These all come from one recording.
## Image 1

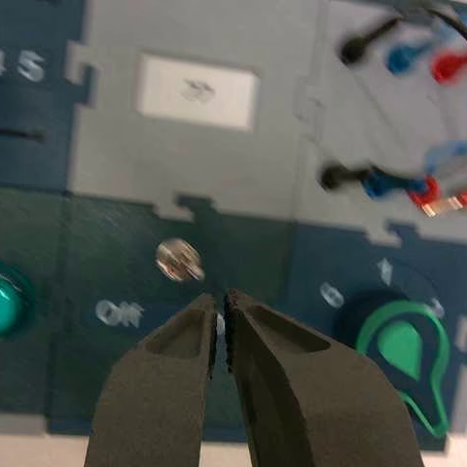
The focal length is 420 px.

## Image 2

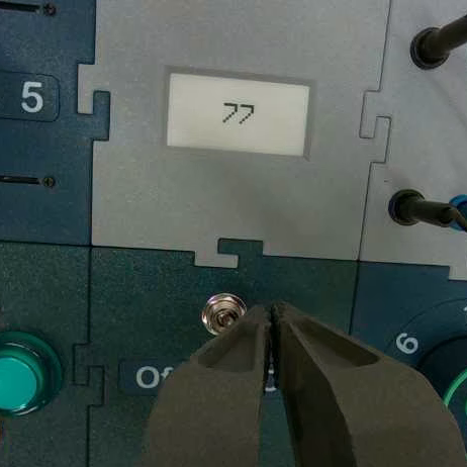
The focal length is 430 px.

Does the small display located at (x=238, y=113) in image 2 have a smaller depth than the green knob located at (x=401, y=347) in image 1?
Yep
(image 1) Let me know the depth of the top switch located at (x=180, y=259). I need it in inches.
7.2 inches
